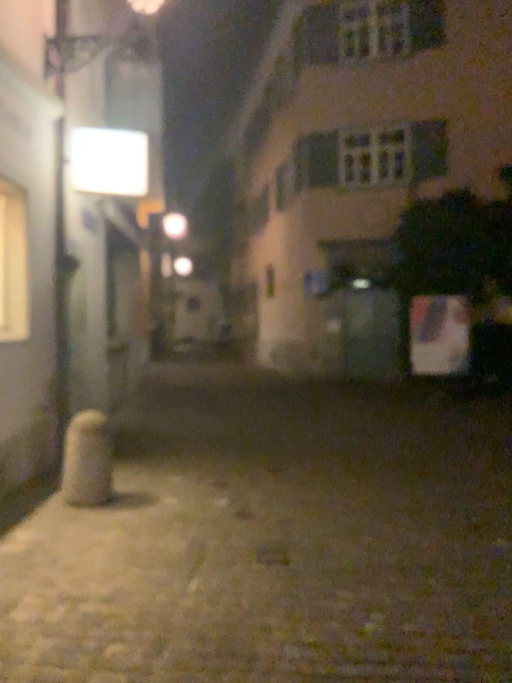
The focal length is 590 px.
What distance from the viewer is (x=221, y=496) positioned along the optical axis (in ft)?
15.8

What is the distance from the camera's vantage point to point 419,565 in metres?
3.62

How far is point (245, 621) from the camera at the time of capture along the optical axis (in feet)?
9.36

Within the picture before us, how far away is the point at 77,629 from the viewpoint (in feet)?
8.99

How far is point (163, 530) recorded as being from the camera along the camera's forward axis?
398 cm

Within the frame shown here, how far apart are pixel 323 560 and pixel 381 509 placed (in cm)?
118

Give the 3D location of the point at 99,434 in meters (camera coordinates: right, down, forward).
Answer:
(-1.22, 0.79, 4.57)

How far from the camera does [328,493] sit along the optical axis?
16.4ft

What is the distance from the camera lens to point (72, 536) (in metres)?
3.81

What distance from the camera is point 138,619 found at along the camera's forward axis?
9.33 feet

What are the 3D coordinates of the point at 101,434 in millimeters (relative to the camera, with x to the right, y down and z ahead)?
(-1202, 789, 4582)

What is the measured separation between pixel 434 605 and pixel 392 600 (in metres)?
0.22

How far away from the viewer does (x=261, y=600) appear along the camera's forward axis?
308 centimetres

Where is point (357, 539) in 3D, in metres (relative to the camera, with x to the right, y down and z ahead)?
(0.70, 1.40, 4.00)
